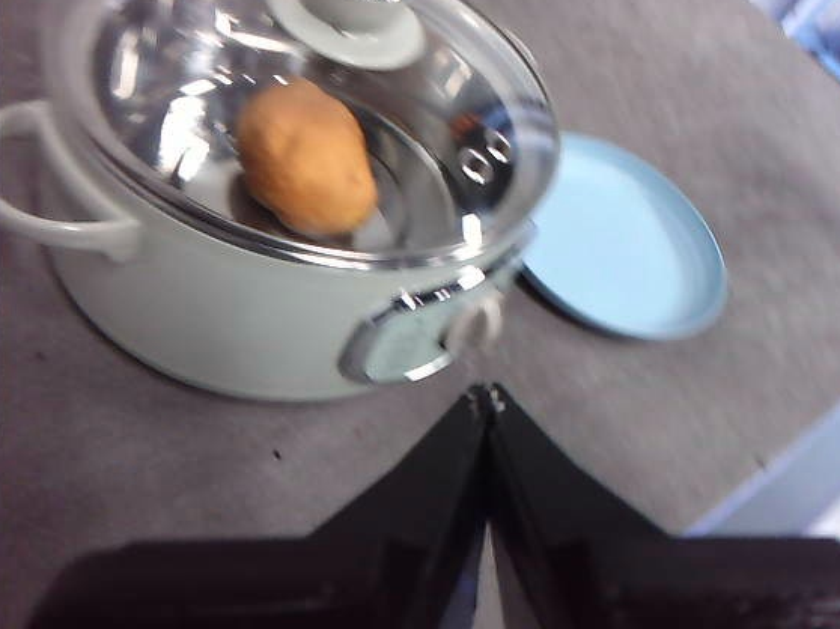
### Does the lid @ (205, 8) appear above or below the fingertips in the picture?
The lid @ (205, 8) appears above the fingertips in the picture.

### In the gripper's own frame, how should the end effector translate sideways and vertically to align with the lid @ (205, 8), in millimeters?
The alignment correction needed for the lid @ (205, 8) in the tool frame is 148 millimeters to the left and 74 millimeters up.

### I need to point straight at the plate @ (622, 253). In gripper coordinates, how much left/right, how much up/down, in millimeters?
You'd move 109 millimeters to the right and 106 millimeters down.

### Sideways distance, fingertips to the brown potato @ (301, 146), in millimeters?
91 millimeters to the left, more or less.

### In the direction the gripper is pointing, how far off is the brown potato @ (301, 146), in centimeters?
22.4 centimeters in the pointing direction.

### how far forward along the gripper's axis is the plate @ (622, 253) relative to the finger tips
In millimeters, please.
396 millimeters ahead.

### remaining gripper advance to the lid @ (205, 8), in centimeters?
Estimated 27.4 centimeters.

